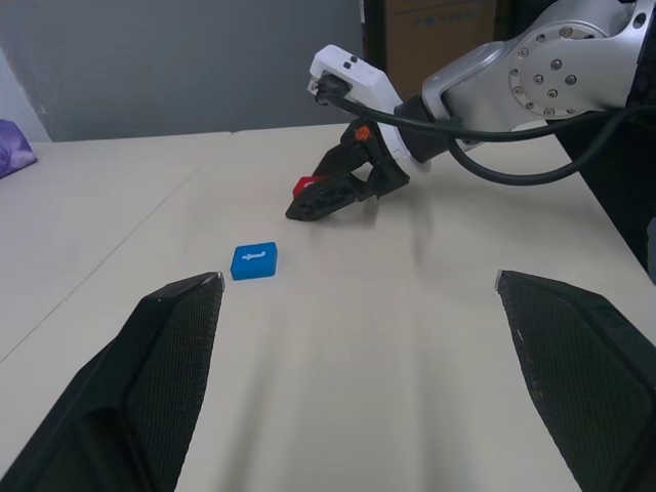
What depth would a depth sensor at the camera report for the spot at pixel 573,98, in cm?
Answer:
Its depth is about 23.3 centimetres.
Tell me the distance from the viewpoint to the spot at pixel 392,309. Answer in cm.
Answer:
Looks like 25.4 centimetres.
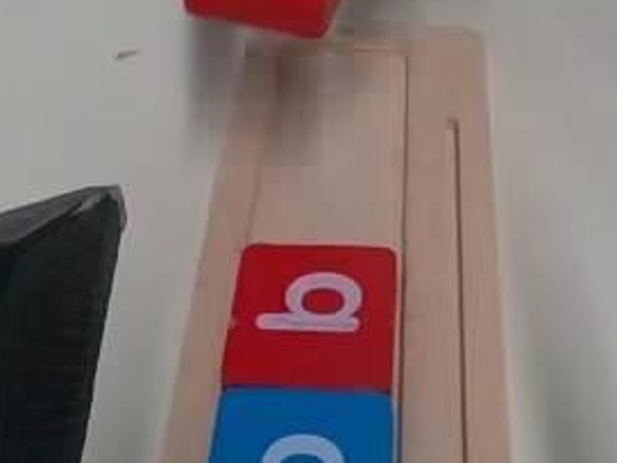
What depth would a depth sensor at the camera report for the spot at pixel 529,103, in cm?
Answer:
Its depth is about 21.0 centimetres.
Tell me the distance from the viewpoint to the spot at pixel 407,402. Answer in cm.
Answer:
Looks like 16.4 centimetres.
